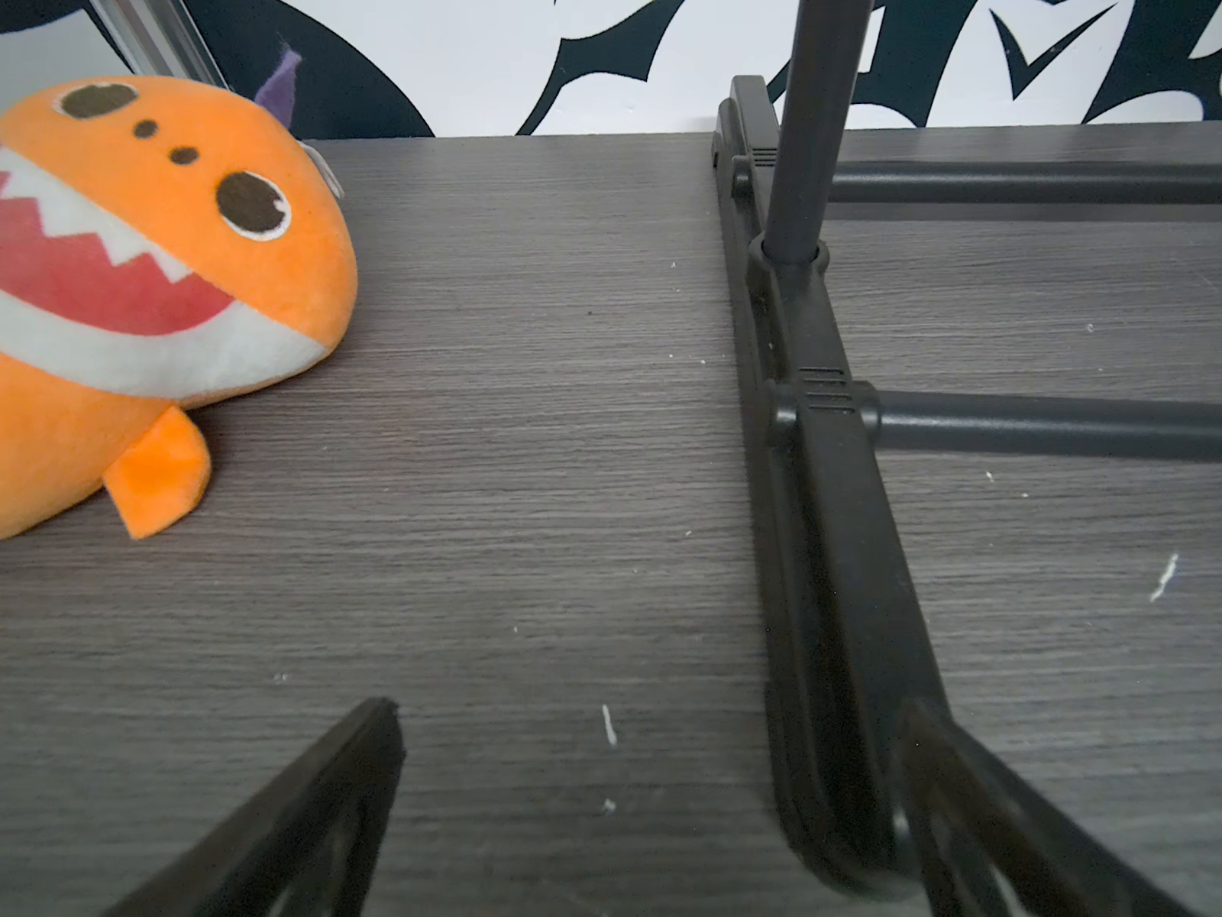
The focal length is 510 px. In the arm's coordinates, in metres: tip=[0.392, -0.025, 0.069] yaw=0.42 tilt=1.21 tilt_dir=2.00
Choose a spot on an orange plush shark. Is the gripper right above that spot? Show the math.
Orange plush shark: at (108, 301)
Spot straight below the gripper: (638, 789)
Error right in the image ~ -0.169 m
Error up in the image ~ 0.116 m
Image right, in the arm's axes = (cos(yaw), sin(yaw)) = (cos(0.42), sin(0.42)) = (0.913, 0.408)
Image up, in the arm's axes = (-sin(yaw), cos(yaw)) = (-0.408, 0.913)
Move = error right * image right + error up * image up = -0.169 * (0.913, 0.408) + 0.116 * (-0.408, 0.913) = (-0.202, 0.037) m
Target = tip + move = (0.392, -0.025) + (-0.202, 0.037) = (0.190, 0.012) m
Distance to move = sqrt((-0.202)**2 + 0.037**2) = 0.205 m
Lined up (within 0.02 m)? 0.205 >= 0.02, so no
